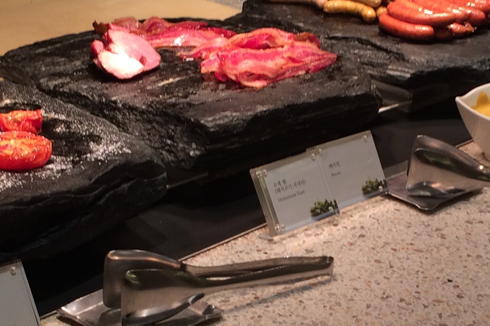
1. Give me the depth of the serving tong on tray at (173, 295).
1. 1.52 m
2. 0.94 m
1. 1.52 m
